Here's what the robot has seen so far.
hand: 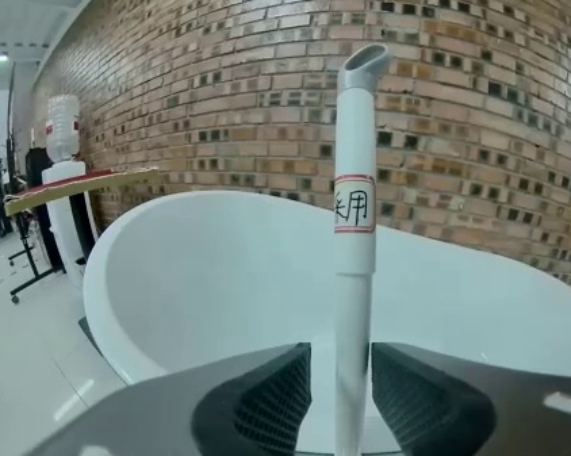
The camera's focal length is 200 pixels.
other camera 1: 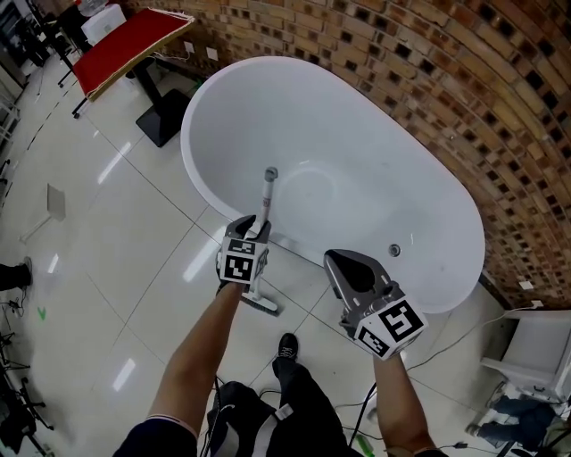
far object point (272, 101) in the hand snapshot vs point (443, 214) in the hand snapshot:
Point (272, 101) in the hand snapshot
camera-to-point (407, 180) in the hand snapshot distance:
23.4 inches
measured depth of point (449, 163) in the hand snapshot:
20.4 inches
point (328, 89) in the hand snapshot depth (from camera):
24.2 inches
